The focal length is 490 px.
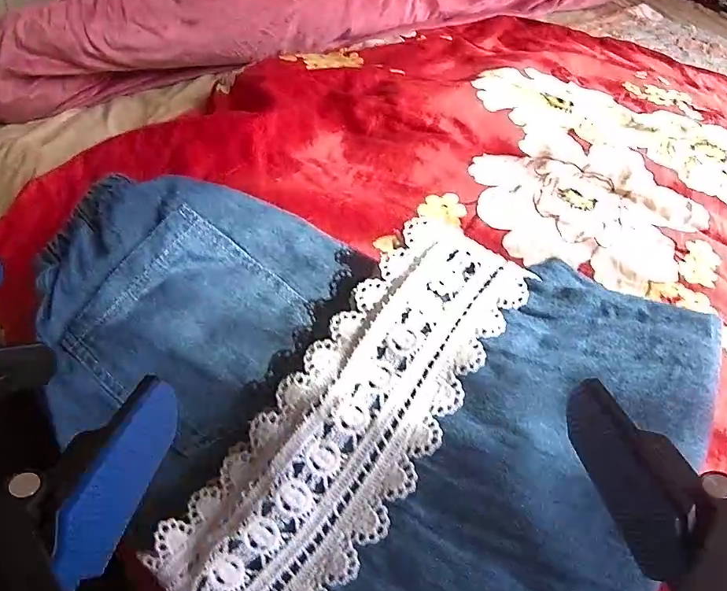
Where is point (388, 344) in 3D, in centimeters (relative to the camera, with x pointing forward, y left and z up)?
(20.0, -1.0, -2.0)

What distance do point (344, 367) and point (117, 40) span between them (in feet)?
1.521

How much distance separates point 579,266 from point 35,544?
27.9cm

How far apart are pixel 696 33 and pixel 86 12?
3.674ft

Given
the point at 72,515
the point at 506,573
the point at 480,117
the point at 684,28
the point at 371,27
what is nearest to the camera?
the point at 72,515

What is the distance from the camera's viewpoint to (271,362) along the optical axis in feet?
0.709

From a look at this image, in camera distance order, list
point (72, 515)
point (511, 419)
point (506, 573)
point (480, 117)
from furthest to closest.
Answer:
point (480, 117) → point (511, 419) → point (506, 573) → point (72, 515)

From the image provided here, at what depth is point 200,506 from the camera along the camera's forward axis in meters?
0.167

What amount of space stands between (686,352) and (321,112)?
1.075ft

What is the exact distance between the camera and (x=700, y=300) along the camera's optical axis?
238 millimetres

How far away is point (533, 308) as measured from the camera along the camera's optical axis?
0.692 ft

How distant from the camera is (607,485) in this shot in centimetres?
9.0

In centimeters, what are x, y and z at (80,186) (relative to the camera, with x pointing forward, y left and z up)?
(34.3, 23.4, 8.5)

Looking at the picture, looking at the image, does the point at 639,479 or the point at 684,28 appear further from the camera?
the point at 684,28

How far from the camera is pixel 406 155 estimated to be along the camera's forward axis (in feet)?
1.118

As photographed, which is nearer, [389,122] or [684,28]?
[389,122]

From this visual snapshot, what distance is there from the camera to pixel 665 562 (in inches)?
2.53

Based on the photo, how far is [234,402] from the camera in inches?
8.16

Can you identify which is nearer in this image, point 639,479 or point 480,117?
point 639,479

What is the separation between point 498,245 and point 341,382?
141 mm

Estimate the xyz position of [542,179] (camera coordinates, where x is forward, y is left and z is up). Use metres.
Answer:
(0.315, -0.125, 0.079)

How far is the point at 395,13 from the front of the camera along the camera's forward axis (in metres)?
0.547

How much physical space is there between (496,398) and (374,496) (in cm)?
6.1
